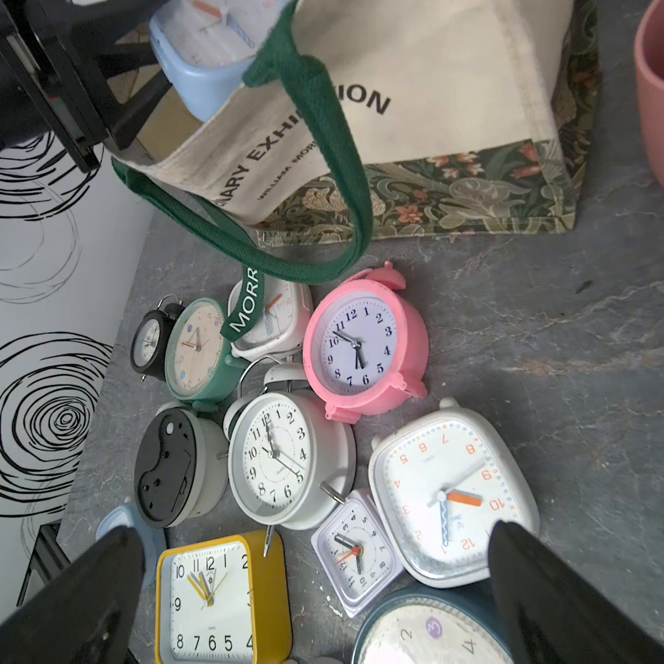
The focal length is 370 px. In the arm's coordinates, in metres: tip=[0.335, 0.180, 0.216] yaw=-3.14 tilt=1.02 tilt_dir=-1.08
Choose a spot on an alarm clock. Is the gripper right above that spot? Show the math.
Alarm clock: at (449, 482)
Spot straight below the gripper: (494, 516)
Gap right in the image ≈ -0.024 m
Gap up in the image ≈ 0.018 m
Image right, in the arm's axes = (cos(yaw), sin(yaw)) = (cos(-3.14), sin(-3.14)) = (-1.000, -0.002)
Image up, in the arm's axes = (-sin(yaw), cos(yaw)) = (0.002, -1.000)
Move = gap right × image right + gap up × image up = -0.024 × (-1.000, -0.002) + 0.018 × (0.002, -1.000) = (0.024, -0.018) m
Target = tip + move = (0.335, 0.180) + (0.024, -0.018) = (0.359, 0.162) m
Length of the move = √(0.024² + (-0.018)²) = 0.030 m
Lined up (within 0.02 m)? 0.030 ≥ 0.02, so no
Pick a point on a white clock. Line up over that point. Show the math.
White clock: at (290, 448)
Spot straight below the gripper: (494, 516)
Gap right in the image ≈ -0.156 m
Gap up in the image ≈ 0.045 m
Image right, in the arm's axes = (cos(yaw), sin(yaw)) = (cos(-3.14), sin(-3.14)) = (-1.000, -0.002)
Image up, in the arm's axes = (-sin(yaw), cos(yaw)) = (0.002, -1.000)
Move = gap right × image right + gap up × image up = -0.156 × (-1.000, -0.002) + 0.045 × (0.002, -1.000) = (0.156, -0.045) m
Target = tip + move = (0.335, 0.180) + (0.156, -0.045) = (0.491, 0.135) m
Length of the move = √(0.156² + (-0.045)²) = 0.162 m
Lined up already (within 0.02 m)? 0.162 ≥ 0.02, so no
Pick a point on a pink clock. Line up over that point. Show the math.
Pink clock: at (364, 337)
Spot straight below the gripper: (494, 516)
Gap right in the image ≈ -0.085 m
Gap up in the image ≈ 0.127 m
Image right, in the arm's axes = (cos(yaw), sin(yaw)) = (cos(-3.14), sin(-3.14)) = (-1.000, -0.002)
Image up, in the arm's axes = (-sin(yaw), cos(yaw)) = (0.002, -1.000)
Move = gap right × image right + gap up × image up = -0.085 × (-1.000, -0.002) + 0.127 × (0.002, -1.000) = (0.085, -0.127) m
Target = tip + move = (0.335, 0.180) + (0.085, -0.127) = (0.420, 0.053) m
Length of the move = √(0.085² + (-0.127)²) = 0.153 m
Lined up already (within 0.02 m)? 0.153 ≥ 0.02, so no
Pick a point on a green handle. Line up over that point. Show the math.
Green handle: at (290, 67)
Spot straight below the gripper: (494, 516)
Gap right in the image ≈ -0.008 m
Gap up in the image ≈ 0.165 m
Image right, in the arm's axes = (cos(yaw), sin(yaw)) = (cos(-3.14), sin(-3.14)) = (-1.000, -0.002)
Image up, in the arm's axes = (-sin(yaw), cos(yaw)) = (0.002, -1.000)
Move = gap right × image right + gap up × image up = -0.008 × (-1.000, -0.002) + 0.165 × (0.002, -1.000) = (0.008, -0.165) m
Target = tip + move = (0.335, 0.180) + (0.008, -0.165) = (0.343, 0.015) m
Length of the move = √(0.008² + (-0.165)²) = 0.165 m
Lined up already (within 0.02 m)? 0.165 ≥ 0.02, so no
